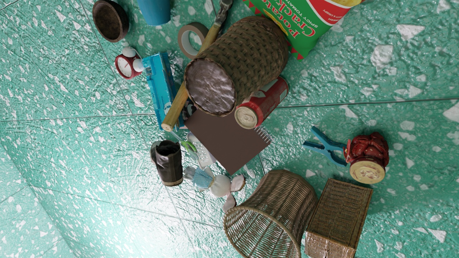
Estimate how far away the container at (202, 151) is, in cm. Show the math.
Opposite edges: (187, 133), (213, 163)
Actual size: about 12.5 cm
Size in the image = sqrt((213 - 187)^2 + (163 - 133)^2) = 40 px
Focal length: about 330 px
Depth = focal length * actual size / size in the image = 330 * 12.5 / 40 = 103.1 cm
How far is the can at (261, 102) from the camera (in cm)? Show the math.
Opposite edges: (238, 123), (286, 82)
Actual size: about 14.7 cm
Size in the image = sqrt((286 - 238)^2 + (123 - 82)^2) = 63 px
Depth = focal length * actual size / size in the image = 330 * 14.7 / 63 = 77.0 cm
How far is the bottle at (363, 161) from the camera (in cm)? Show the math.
Opposite edges: (374, 132), (374, 183)
Actual size: about 11.4 cm
Size in the image = 183 - 132 = 51 px
Depth = focal length * actual size / size in the image = 330 * 11.4 / 51 = 73.8 cm
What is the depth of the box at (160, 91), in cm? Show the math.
Opposite edges: (156, 53), (177, 130)
Actual size: about 23.3 cm
Size in the image = sqrt((177 - 156)^2 + (130 - 53)^2) = 80 px
Depth = focal length * actual size / size in the image = 330 * 23.3 / 80 = 96.1 cm
